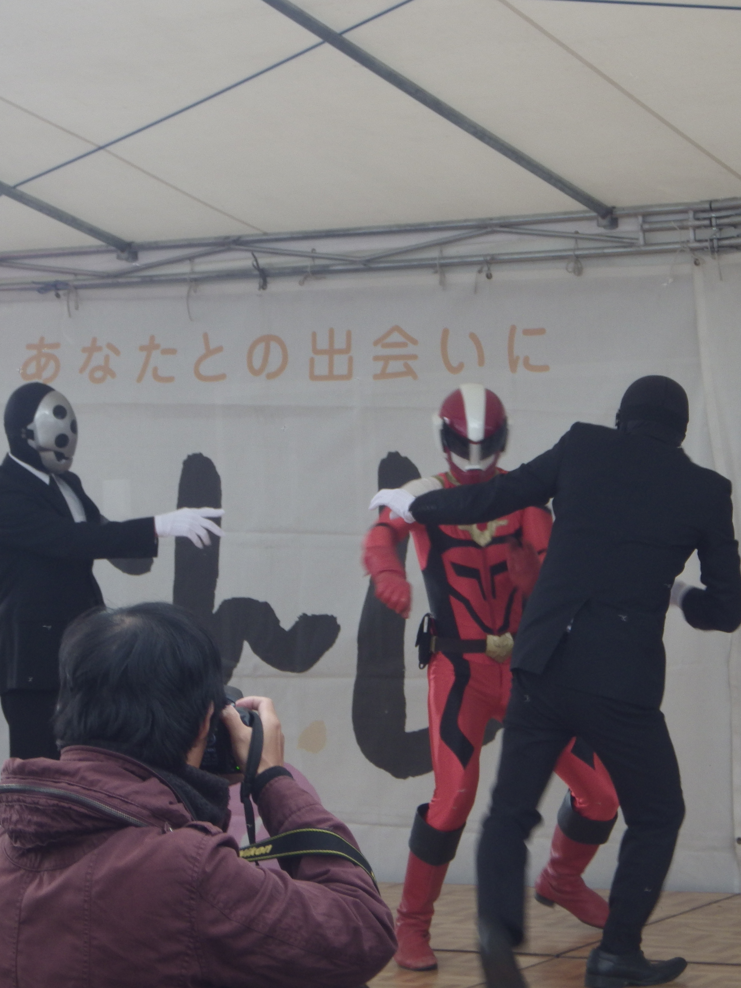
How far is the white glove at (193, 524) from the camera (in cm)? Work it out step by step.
Edge pixels: (155, 530), (222, 531)
Physical span ≈ 19.7 cm
Span in the image = sqrt((222 - 155)^2 + (531 - 530)^2) = 67 px
Focal length ≈ 2930 px
Distance = focal length * physical span / span in the image = 2930 * 19.7 / 67 = 861.5 cm
